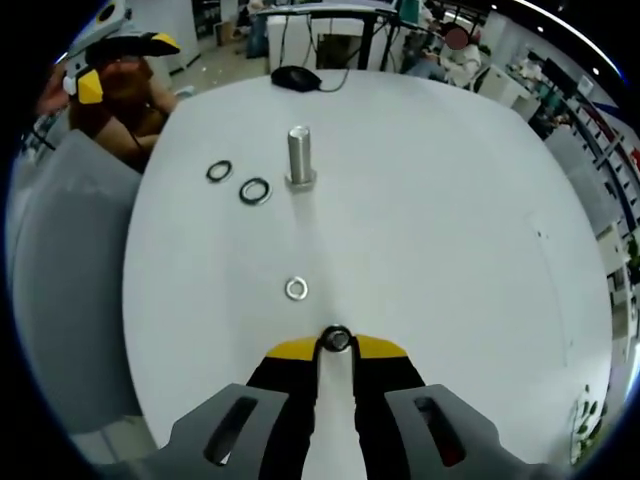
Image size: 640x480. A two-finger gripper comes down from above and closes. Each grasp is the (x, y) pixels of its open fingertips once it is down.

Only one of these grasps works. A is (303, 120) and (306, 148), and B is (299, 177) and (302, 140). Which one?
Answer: B

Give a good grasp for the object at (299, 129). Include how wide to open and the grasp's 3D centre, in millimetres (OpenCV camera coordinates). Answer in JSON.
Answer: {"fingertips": [[278, 156], [323, 158]], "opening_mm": 42, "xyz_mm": [-25, -80, 184]}

